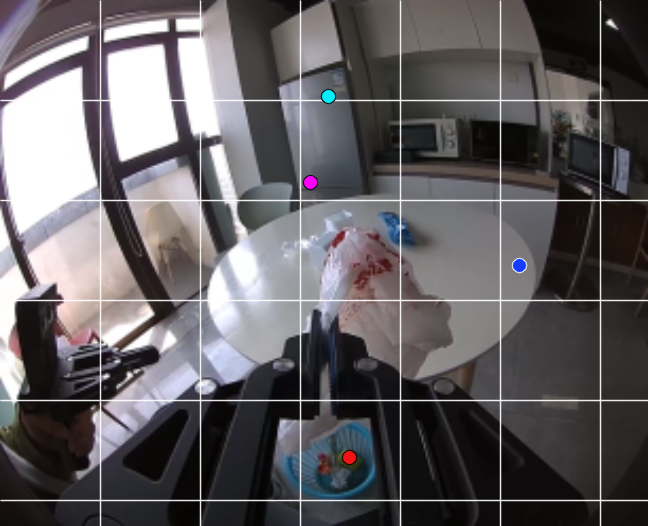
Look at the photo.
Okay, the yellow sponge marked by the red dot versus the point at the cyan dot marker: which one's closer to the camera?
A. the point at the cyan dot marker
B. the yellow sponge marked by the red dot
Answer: B
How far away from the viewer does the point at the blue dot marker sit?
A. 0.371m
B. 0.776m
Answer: A
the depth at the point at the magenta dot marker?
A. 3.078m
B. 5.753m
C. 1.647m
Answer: C
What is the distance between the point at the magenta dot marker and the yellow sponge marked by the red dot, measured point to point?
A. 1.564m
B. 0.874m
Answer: A
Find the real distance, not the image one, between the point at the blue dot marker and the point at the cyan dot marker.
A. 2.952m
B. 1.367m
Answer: B
